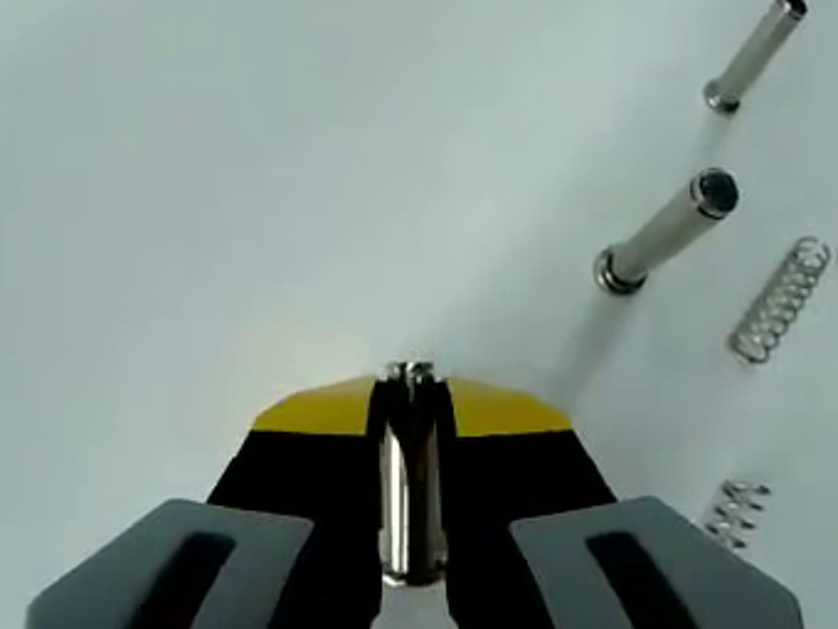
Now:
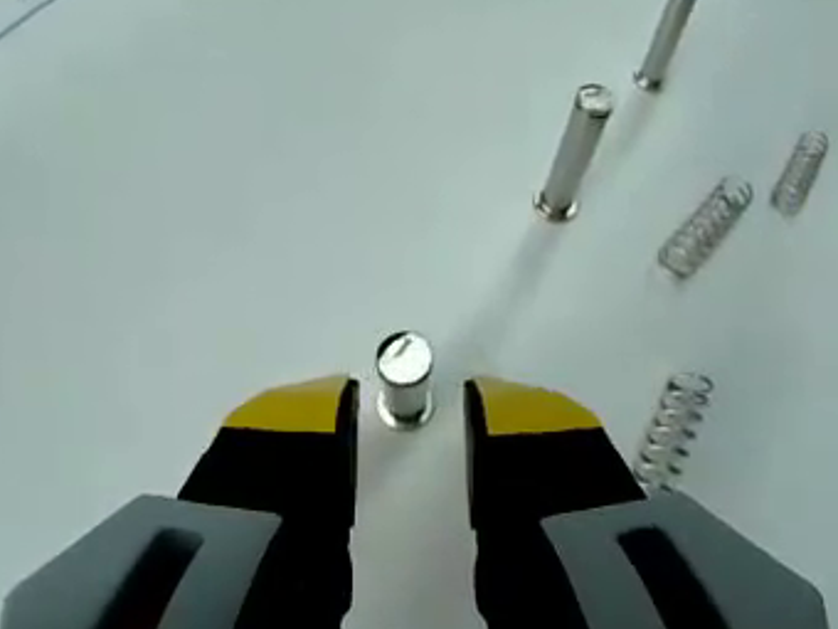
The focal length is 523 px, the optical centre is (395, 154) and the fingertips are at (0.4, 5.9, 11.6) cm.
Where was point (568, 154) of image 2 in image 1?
[657, 238]
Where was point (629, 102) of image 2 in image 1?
[698, 128]
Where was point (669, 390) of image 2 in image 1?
[730, 488]
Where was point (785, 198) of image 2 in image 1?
out of view
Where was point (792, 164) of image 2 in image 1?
out of view
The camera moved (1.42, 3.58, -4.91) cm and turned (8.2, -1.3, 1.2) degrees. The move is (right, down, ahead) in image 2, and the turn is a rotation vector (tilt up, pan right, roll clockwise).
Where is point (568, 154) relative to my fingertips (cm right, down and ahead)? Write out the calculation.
Same point in image 1: (657, 238)
Lens distortion: significant, but it mostly cancels in the depth
Without the rotation = (657, 238) rotated by (-8.2, 1.3, -1.2) degrees = (684, 313)
Parallax in y = 313 − 154 = 159 px
Pixels from centre = 313 − 154 = 159 px
Depth = (focal length × move down − pixels from centre × move ahead) / parallax = (523 × 3.58 − 159 × (-4.91)) / 159 = (1872.34 − (-780.69)) / 159 = 2653.03 / 159 = 16.7 cm
Right of the camera ≈ 5.7 cm
Down from the camera ≈ 0.0 cm
From the fingertips = (right, down, depth) − fingertips = (5.7, 0.0, 16.7) − (0.4, 5.9, 11.6) = (5.3, -5.9, 5.1) cm
Between the fingers? no
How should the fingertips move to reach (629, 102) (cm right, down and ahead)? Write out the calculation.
Same point in image 1: (698, 128)
Lens distortion: significant, but it mostly cancels in the depth
Without the rotation = (698, 128) rotated by (-8.2, 1.3, -1.2) degrees = (715, 197)
Parallax in y = 197 − 102 = 95 px
Pixels from centre = 197 − 154 = 43 px
Depth = (focal length × move down − pixels from centre × move ahead) / parallax = (523 × 3.58 − 43 × (-4.91)) / 95 = (1872.34 − (-211.13)) / 95 = 2083.47 / 95 = 21.9 cm
Right of the camera ≈ 10.6 cm
Down from the camera ≈ -2.4 cm
From the fingertips = (right, down, depth) − fingertips = (10.6, -2.4, 21.9) − (0.4, 5.9, 11.6) = (10.2, -8.3, 10.3) cm
Between the fingers? no
